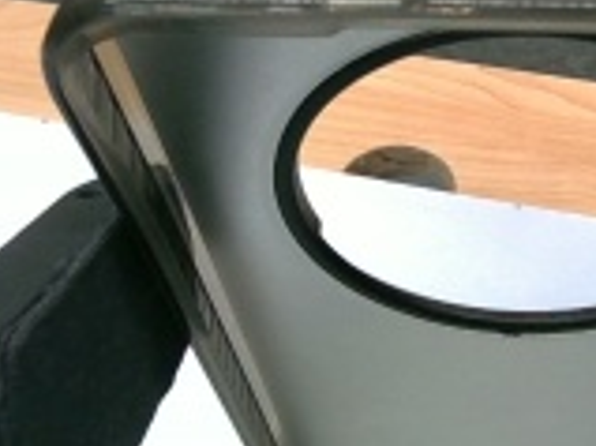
Farther one, the surface at [579, 91] or the phone case at pixel [534, 324]?
the surface at [579, 91]

The surface at [372, 327] and the surface at [28, 95]: which is further from the camera?
the surface at [28, 95]

Give me the range from the camera to the surface at [174, 342].
9.7 cm

Identify the one closer to the camera: the surface at [20, 267] or the surface at [459, 133].
the surface at [20, 267]

For this image, determine the depth of the surface at [361, 256].
29.6 cm

